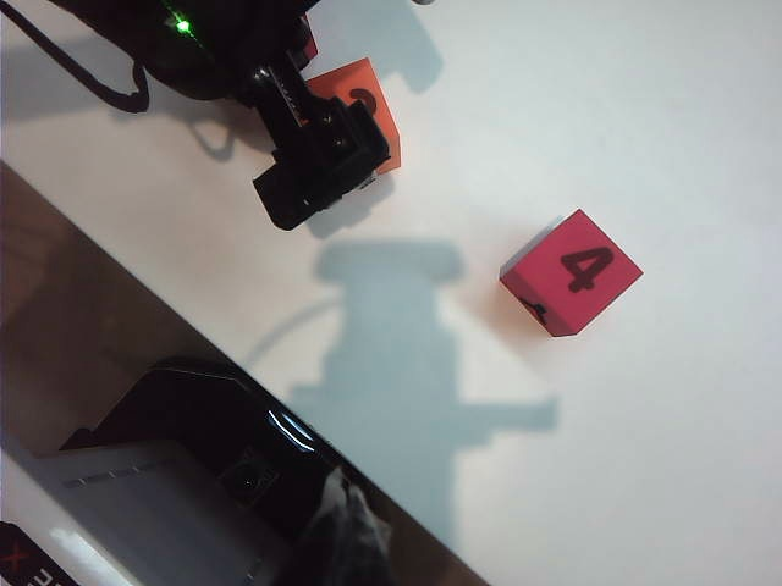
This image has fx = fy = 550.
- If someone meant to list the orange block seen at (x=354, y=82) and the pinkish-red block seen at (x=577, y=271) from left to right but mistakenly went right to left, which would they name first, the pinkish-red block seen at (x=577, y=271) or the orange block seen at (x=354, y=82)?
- the pinkish-red block
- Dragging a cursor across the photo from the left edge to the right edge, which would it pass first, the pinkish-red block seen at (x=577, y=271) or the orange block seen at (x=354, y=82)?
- the orange block
